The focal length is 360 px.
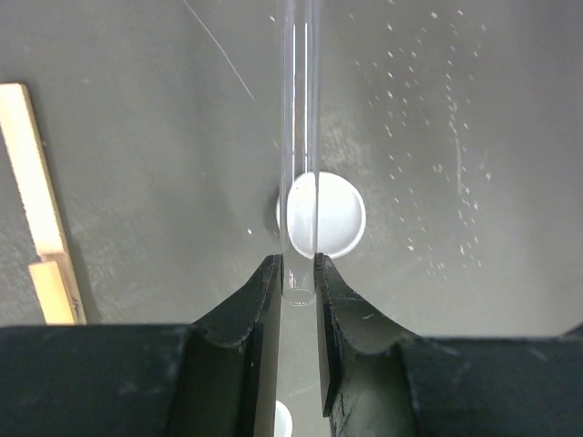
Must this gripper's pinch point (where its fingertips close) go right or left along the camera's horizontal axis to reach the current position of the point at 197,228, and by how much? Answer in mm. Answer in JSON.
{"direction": "left", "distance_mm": 59}

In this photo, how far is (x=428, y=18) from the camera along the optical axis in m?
0.22

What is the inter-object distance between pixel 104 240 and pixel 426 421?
207 millimetres

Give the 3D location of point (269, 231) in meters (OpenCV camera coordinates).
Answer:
(-0.017, 0.008, 0.220)

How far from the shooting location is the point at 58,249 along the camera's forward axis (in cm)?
18.7

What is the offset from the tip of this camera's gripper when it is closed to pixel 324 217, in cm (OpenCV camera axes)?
(1.6, -2.0, 6.7)

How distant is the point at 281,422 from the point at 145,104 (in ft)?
0.64

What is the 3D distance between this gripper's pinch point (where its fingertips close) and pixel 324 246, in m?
0.06

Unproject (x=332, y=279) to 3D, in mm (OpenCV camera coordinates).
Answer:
(12, 19, 113)

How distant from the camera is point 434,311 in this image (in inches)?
10.23

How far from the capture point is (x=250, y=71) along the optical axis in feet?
0.66

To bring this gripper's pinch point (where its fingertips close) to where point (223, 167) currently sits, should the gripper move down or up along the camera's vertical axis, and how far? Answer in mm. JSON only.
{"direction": "up", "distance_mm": 49}

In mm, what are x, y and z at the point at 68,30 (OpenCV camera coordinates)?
(-114, -95, 176)

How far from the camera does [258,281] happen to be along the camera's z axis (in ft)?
0.37

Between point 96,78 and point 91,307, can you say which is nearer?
point 96,78

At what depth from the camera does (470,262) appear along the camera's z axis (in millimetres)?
259

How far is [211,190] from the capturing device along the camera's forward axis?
0.21m

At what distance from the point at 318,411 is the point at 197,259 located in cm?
14.1

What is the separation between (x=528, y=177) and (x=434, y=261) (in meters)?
0.09

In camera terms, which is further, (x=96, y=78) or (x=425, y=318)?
(x=425, y=318)

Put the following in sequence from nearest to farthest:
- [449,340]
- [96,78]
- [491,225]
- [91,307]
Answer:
[449,340]
[96,78]
[91,307]
[491,225]

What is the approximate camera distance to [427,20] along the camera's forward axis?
0.22m

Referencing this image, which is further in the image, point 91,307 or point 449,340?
point 91,307

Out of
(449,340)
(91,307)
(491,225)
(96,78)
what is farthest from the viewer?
(491,225)

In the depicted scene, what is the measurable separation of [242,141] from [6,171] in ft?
0.40

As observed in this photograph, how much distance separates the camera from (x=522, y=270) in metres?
0.27

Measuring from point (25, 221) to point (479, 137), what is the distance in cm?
28.1
